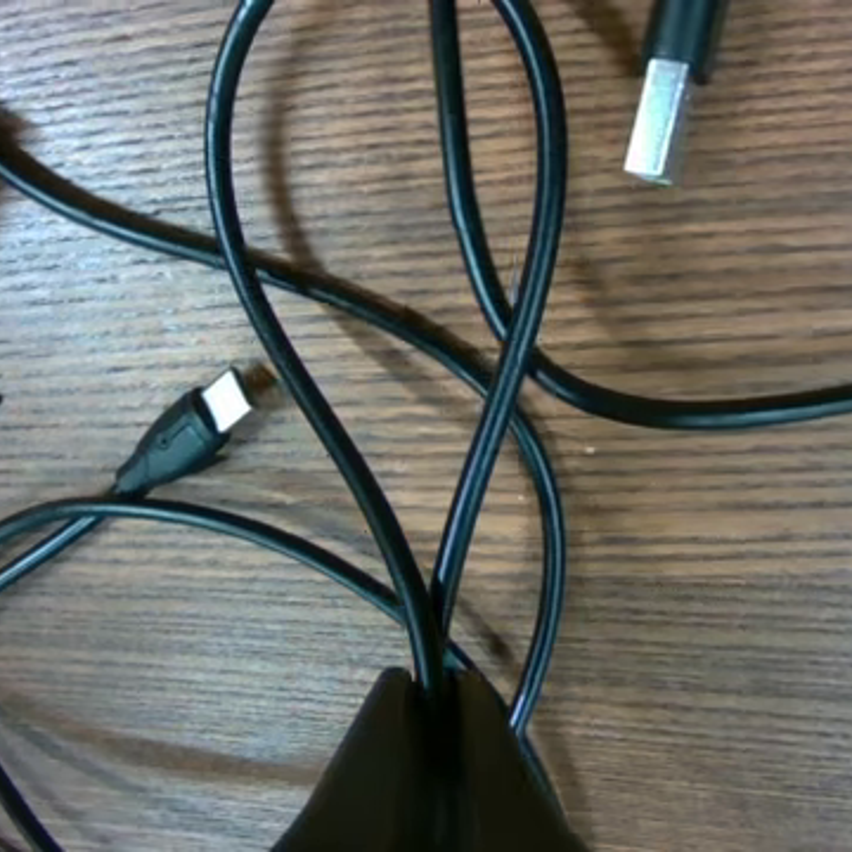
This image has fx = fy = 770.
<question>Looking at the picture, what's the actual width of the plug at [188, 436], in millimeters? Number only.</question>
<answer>11</answer>
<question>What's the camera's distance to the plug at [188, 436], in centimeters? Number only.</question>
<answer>12</answer>
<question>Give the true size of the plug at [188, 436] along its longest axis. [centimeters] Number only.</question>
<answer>3</answer>
